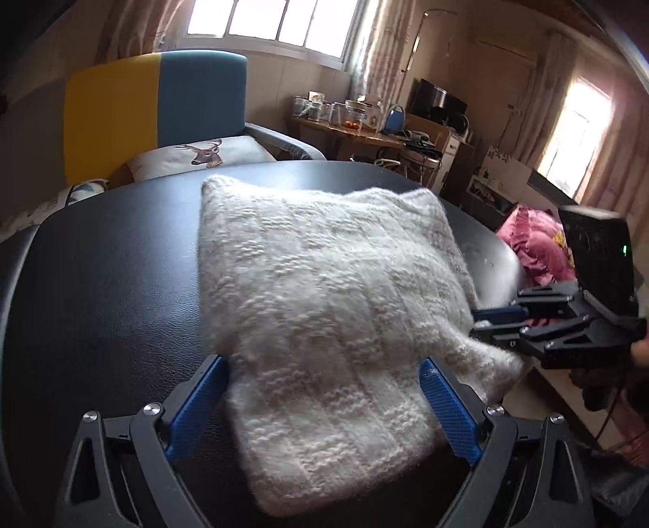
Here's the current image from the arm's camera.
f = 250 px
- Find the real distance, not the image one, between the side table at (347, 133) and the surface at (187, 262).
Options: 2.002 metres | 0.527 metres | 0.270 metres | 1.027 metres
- 1.027 metres
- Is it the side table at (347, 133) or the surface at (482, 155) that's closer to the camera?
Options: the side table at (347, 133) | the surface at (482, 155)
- the side table at (347, 133)
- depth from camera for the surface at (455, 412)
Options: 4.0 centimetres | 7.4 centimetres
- 7.4 centimetres
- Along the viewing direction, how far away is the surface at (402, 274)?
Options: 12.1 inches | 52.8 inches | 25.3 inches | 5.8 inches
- 5.8 inches
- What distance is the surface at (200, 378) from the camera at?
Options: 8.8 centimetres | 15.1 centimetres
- 8.8 centimetres
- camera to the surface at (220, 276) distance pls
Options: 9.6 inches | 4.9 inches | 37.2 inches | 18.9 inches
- 4.9 inches
